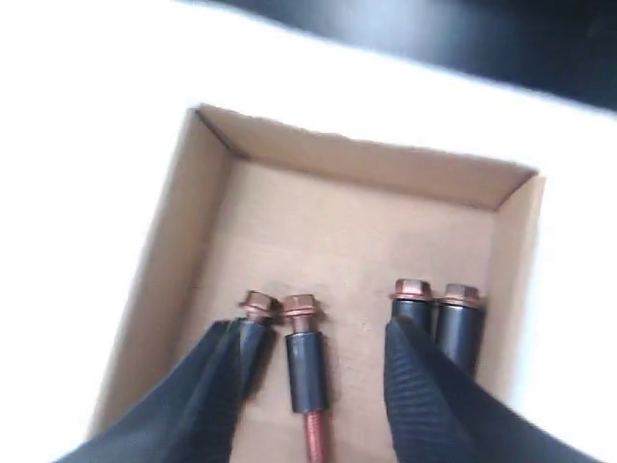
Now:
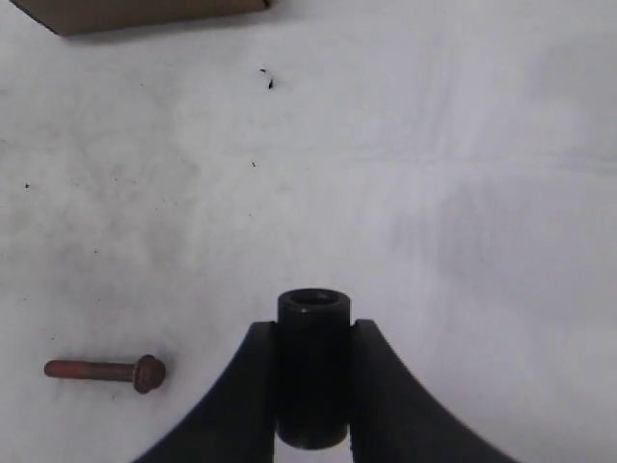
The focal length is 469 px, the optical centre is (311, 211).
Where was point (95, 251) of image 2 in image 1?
out of view
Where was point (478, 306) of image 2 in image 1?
out of view
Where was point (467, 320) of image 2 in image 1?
out of view
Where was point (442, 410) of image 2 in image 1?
on the gripper
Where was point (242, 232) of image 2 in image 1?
out of view
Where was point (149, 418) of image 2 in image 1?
out of view
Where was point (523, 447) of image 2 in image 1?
out of view
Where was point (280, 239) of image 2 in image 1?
out of view
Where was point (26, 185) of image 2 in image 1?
out of view
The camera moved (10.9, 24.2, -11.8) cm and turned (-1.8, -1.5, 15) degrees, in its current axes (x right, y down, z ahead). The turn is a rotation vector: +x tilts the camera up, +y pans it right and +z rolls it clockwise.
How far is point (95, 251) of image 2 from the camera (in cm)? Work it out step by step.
In image 1: out of view, so can't triangulate
Estimated depth: about 28.2 cm
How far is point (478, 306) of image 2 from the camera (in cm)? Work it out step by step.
In image 1: out of view, so can't triangulate
Estimated depth: about 23.8 cm
